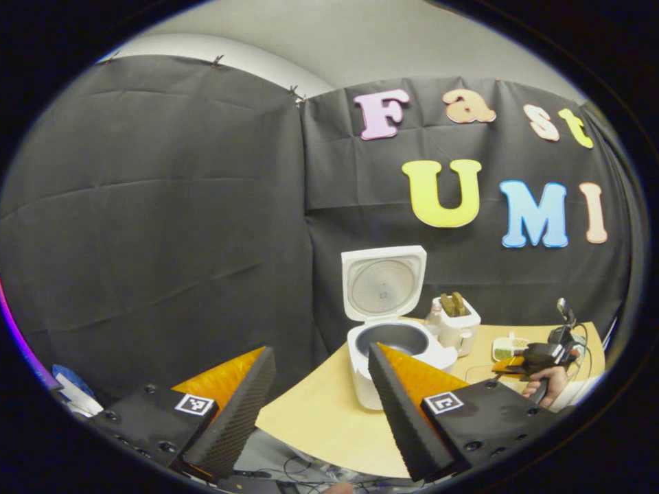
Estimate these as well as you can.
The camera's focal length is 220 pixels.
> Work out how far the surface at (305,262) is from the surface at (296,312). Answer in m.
0.295
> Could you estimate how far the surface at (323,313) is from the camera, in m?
1.196
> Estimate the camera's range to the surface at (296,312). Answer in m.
1.046
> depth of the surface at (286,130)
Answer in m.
1.013
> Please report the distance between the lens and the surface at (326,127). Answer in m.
1.067
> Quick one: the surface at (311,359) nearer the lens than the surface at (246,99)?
No.
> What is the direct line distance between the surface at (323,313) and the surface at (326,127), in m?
1.197
